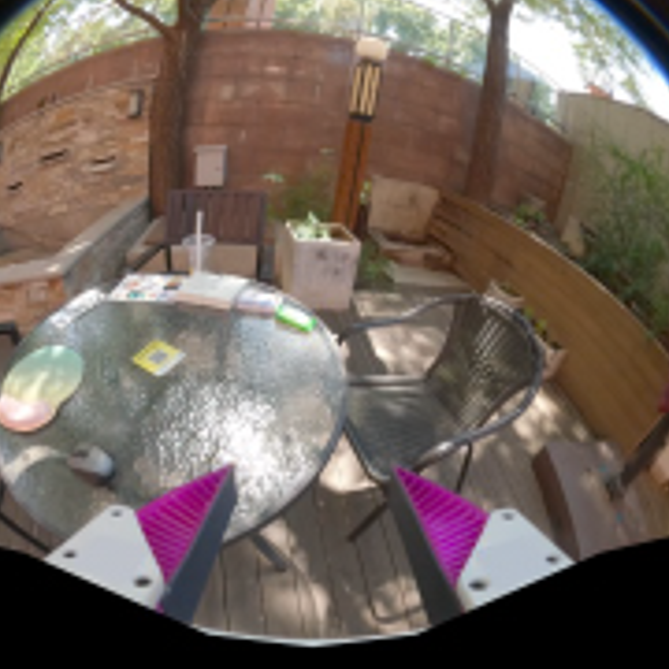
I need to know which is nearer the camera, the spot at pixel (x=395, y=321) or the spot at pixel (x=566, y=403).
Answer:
The spot at pixel (x=395, y=321)
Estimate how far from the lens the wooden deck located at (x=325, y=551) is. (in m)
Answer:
0.95m
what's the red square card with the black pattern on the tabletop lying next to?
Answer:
the card with the dark pattern is actually yellow, not red, and it's lying near a rounded pastel mat.
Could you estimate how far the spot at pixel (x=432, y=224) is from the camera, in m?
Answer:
3.77m
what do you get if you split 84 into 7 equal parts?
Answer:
each part is 12.
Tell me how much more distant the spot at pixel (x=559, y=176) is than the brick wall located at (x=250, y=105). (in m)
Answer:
1.06m
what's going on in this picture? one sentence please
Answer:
a gripper with two fingers is reaching toward an outdoor patio with a round glass table, some chairs, planters and a tall wall behind.
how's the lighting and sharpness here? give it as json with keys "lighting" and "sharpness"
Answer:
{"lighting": "bright daylight with dappled shade and glare", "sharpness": "a bit blurry and low resolution"}
